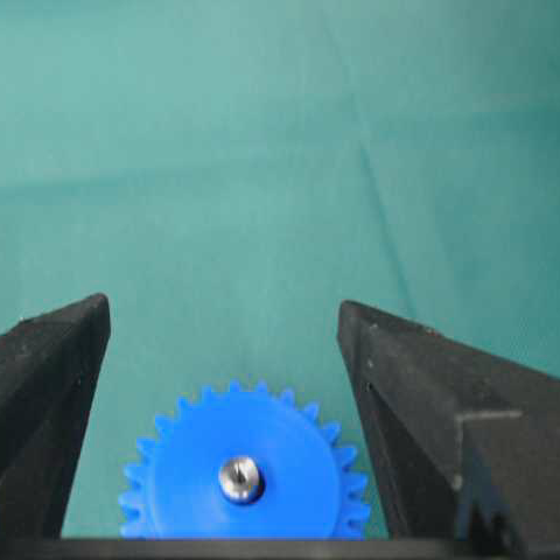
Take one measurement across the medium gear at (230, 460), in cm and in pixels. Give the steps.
Actual size ~ 6.7 cm
Opposite edges: (142, 460), (352, 460)
Apparent size = 352 - 142 = 210 px
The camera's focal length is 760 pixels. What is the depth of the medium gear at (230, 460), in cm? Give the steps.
Distance from the camera = focal length * actual size / apparent size = 760 * 6.7 / 210 = 24.2 cm
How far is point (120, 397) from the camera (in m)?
0.292
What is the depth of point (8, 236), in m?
0.333
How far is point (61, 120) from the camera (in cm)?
36.8
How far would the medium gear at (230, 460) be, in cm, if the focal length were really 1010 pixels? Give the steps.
Distance from the camera = focal length * actual size / apparent size = 1010 * 6.7 / 210 = 32.2 cm
